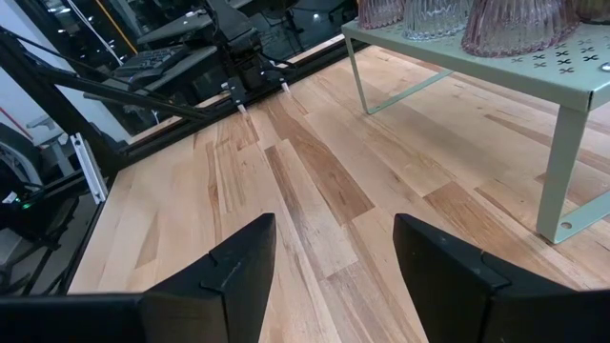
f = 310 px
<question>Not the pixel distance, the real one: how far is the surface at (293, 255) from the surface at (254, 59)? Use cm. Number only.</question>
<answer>48</answer>
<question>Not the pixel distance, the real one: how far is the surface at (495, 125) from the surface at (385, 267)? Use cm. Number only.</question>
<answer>22</answer>
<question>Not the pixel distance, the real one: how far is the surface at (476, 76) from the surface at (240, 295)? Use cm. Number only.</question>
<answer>22</answer>
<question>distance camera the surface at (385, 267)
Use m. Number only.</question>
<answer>0.27</answer>
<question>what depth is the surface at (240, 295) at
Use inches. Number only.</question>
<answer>3</answer>
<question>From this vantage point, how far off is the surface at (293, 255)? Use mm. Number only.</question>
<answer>323</answer>
